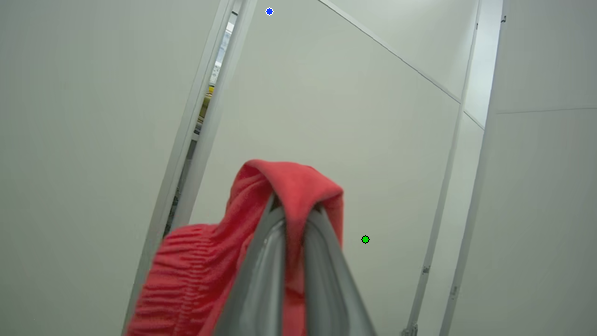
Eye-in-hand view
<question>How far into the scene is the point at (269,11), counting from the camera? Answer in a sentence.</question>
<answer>It's roughly 54.8 cm from the lens.</answer>
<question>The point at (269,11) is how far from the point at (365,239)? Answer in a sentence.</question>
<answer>They're about 75.4 cm apart.</answer>
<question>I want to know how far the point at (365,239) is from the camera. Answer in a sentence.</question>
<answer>It's 80.6 cm away.</answer>
